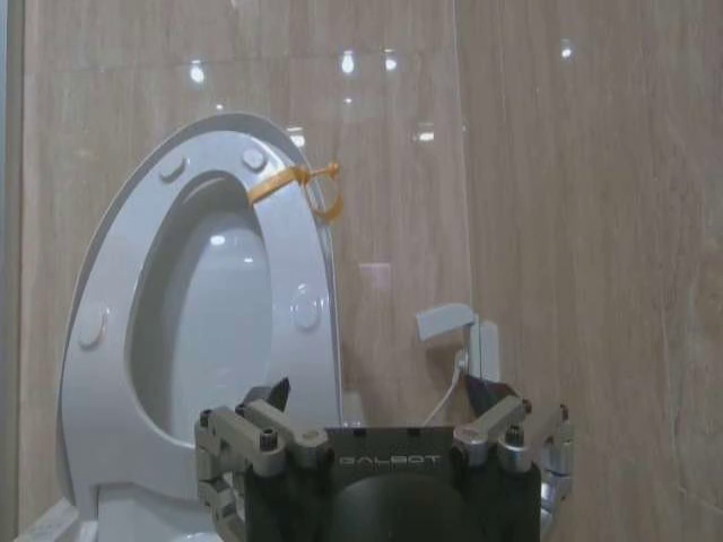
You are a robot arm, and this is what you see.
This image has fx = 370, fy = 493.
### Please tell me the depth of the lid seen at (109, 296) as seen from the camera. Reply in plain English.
49.9 cm.

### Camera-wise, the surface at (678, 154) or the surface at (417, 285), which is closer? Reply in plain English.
The surface at (678, 154) is closer to the camera.

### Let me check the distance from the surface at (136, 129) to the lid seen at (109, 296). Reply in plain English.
They're about 49.8 cm apart.

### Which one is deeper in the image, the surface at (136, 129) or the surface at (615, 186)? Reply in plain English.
That's the surface at (136, 129).

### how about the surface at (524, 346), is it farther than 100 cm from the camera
nope

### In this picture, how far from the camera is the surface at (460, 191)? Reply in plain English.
Around 85.0 cm.

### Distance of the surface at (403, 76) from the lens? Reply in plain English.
It's about 87.5 cm away.

